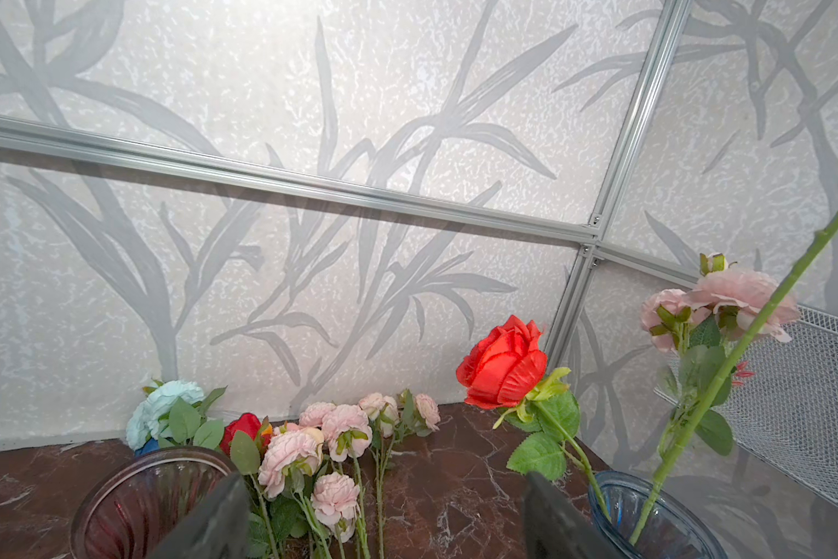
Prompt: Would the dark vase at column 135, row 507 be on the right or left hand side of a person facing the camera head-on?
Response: right

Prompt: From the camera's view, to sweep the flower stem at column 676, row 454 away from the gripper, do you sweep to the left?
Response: no

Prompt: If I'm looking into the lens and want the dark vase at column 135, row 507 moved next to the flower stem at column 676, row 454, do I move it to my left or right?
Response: left

